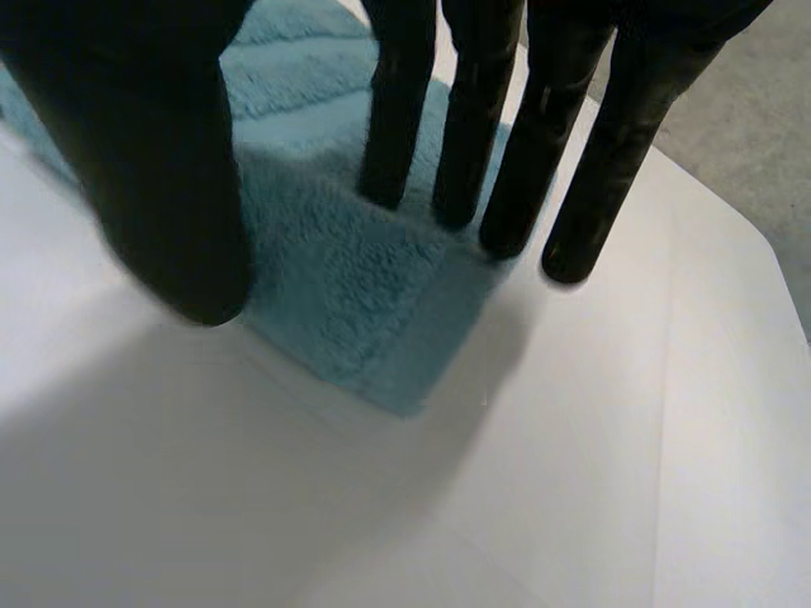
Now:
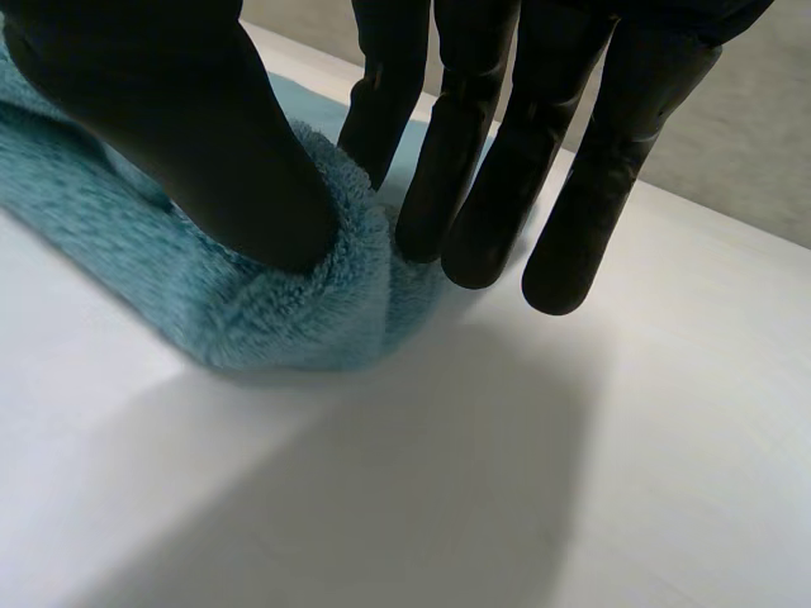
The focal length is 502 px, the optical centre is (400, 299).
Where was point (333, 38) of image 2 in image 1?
out of view
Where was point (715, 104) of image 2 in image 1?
out of view
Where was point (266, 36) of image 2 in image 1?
out of view
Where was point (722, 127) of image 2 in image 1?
out of view
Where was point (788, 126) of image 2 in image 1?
out of view
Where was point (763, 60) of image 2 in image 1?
out of view
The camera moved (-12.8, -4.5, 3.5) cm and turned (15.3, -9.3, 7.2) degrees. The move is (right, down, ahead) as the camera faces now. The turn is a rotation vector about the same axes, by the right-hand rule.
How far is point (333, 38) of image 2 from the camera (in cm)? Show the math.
In image 1: out of view, so can't triangulate
Depth ≈ 71.4 cm
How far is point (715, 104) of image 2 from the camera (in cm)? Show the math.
In image 1: out of view, so can't triangulate
Depth ≈ 51.1 cm
